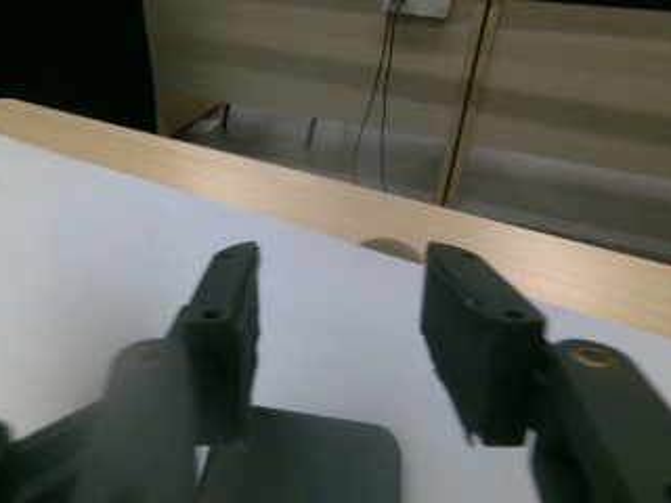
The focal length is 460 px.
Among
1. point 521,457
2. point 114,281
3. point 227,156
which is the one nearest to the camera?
point 521,457

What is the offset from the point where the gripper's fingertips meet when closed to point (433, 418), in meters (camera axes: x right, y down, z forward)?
(0.043, 0.067, 0.096)

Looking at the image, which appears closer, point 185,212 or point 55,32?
point 185,212

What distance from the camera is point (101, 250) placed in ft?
0.94

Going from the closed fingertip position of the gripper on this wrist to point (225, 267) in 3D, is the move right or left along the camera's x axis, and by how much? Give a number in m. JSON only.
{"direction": "left", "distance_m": 0.023}

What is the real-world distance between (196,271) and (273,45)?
4.236 ft

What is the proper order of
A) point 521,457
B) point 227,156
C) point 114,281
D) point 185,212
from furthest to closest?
1. point 227,156
2. point 185,212
3. point 114,281
4. point 521,457

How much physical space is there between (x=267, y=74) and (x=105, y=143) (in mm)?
1102

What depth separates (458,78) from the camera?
1276 millimetres

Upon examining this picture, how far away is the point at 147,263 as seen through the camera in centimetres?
28.0

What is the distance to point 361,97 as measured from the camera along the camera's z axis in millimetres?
1393

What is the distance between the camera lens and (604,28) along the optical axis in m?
1.12

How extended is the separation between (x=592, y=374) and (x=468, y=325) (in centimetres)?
2.1

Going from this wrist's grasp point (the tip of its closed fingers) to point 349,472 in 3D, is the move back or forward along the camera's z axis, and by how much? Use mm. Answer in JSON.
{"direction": "forward", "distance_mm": 63}

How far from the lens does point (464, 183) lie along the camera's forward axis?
1738mm

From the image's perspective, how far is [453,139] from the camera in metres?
1.38

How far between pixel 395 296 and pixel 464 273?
0.18 meters

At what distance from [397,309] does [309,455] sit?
0.10 m

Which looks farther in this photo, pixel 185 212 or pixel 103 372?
pixel 185 212

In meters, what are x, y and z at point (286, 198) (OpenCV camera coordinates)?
(-0.042, -0.045, 0.386)

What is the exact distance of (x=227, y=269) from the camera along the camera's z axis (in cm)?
9.2

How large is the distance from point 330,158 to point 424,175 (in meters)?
0.38

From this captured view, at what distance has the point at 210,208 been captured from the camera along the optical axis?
329 millimetres

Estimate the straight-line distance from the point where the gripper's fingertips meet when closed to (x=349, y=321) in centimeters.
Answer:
14.1

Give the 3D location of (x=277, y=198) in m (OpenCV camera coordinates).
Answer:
(-0.050, -0.045, 0.385)

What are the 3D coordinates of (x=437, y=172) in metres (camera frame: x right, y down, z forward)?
(0.383, -0.300, 1.769)

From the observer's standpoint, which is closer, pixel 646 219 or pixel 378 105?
pixel 378 105
